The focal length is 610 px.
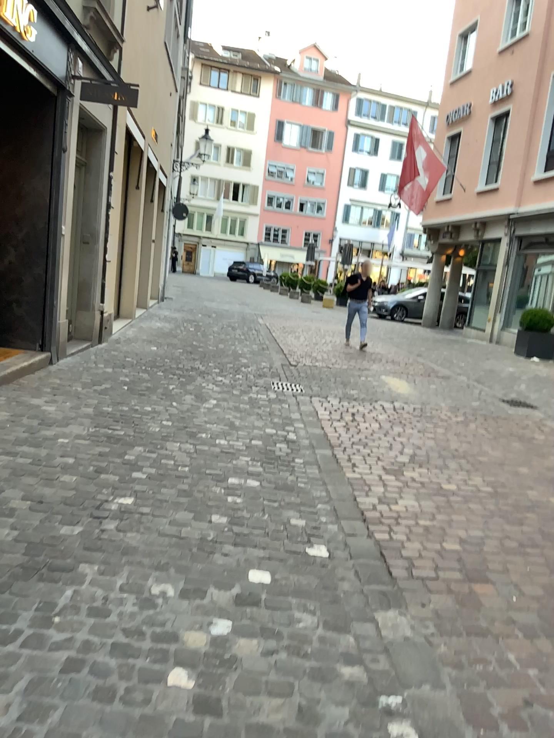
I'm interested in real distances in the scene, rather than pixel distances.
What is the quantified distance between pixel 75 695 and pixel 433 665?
3.88ft

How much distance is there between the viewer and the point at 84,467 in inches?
139

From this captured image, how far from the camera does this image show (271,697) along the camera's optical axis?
6.19 ft

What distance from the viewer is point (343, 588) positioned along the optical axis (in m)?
2.64

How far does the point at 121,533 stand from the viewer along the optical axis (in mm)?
2795

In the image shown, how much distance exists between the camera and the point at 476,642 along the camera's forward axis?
2.29 metres

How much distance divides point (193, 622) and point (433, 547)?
143cm

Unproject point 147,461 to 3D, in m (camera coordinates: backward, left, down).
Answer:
(-3.80, 0.80, 0.62)

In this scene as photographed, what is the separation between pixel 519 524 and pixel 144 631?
218cm

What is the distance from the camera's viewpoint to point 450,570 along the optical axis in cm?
288

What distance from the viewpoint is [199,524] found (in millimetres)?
3035

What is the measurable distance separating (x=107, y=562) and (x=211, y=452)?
1.69 meters

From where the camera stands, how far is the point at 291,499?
3.60m

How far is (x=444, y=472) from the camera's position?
4332 millimetres

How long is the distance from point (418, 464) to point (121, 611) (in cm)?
283

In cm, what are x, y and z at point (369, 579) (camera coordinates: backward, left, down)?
(-275, -42, 98)

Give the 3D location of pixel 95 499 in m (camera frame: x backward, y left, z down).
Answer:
(-3.12, 0.92, 0.70)
